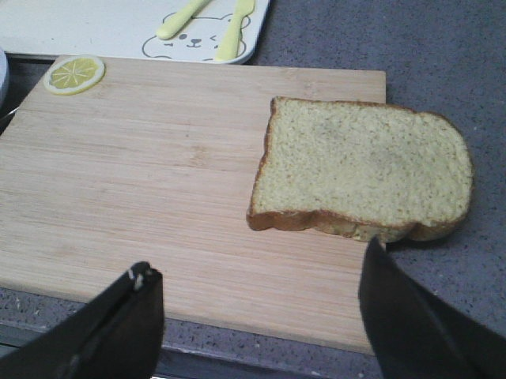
Q1. Does the bread measure wider than 29 cm across?
A1. No.

Q2. What distance separates the bread from the camera? Answer in cm.
A2. Around 26.3 cm.

